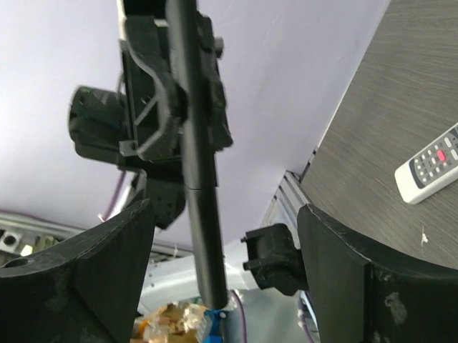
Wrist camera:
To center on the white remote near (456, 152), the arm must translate right.
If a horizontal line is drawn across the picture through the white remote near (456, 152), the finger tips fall below it.
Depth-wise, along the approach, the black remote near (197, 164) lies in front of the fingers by 1cm.
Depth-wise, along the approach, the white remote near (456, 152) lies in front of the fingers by 15cm.
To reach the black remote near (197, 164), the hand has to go left.
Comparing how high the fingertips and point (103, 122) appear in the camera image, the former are lower.
